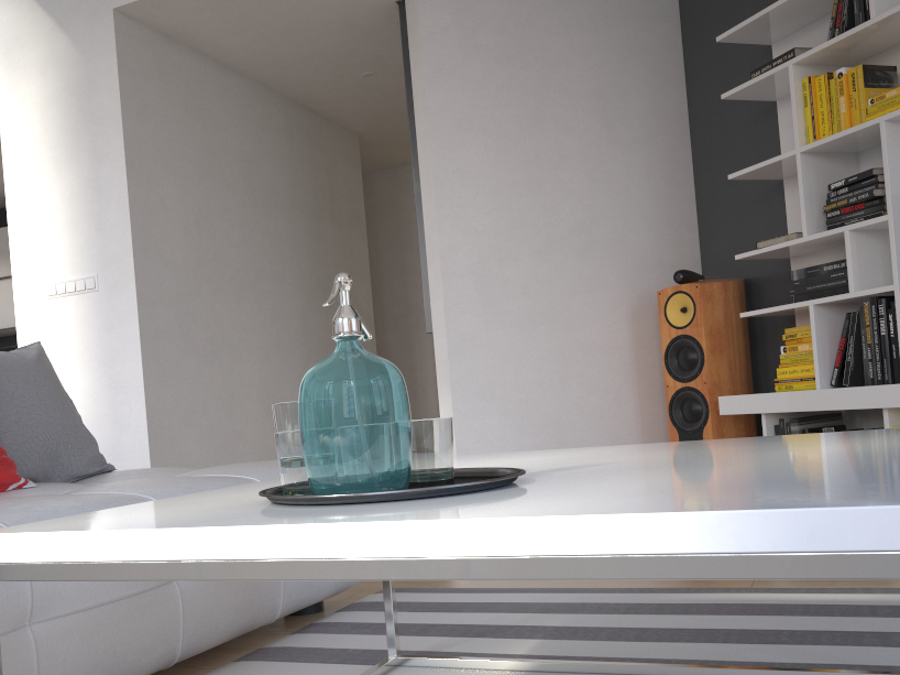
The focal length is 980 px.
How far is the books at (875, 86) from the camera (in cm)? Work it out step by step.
Edge pixels: (863, 64), (863, 121)
Actual size ~ 21.3 cm
Size in the image = 121 - 64 = 57 px
Depth = focal length * actual size / size in the image = 980 * 21.3 / 57 = 366.2 cm
